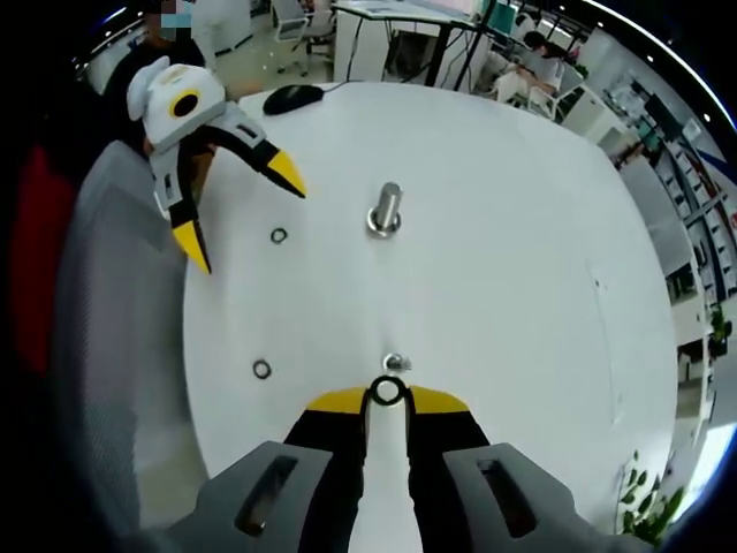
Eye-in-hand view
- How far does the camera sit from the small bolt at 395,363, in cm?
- About 22 cm from the camera.
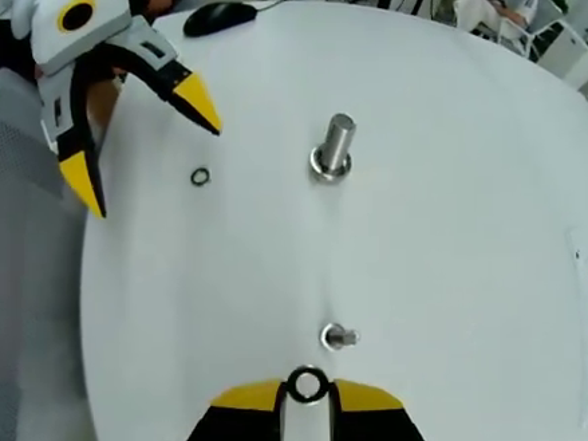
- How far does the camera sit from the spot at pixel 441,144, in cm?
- About 28 cm from the camera.
